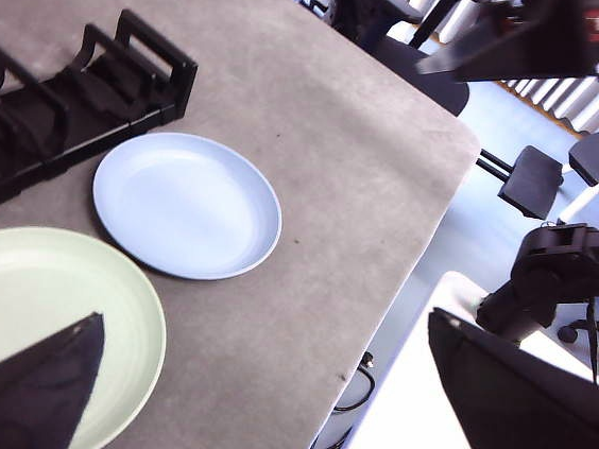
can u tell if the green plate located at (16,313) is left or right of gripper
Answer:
left
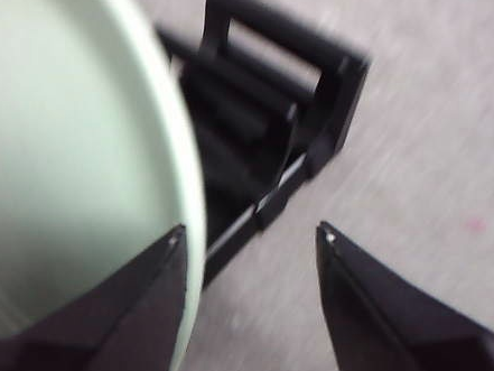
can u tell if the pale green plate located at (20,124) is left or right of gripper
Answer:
left
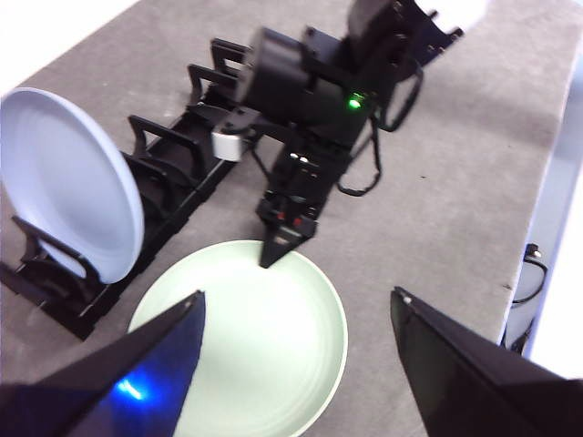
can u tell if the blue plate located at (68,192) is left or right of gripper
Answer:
left
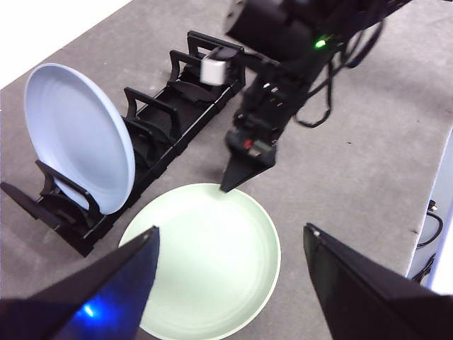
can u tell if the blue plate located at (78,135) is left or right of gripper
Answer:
left
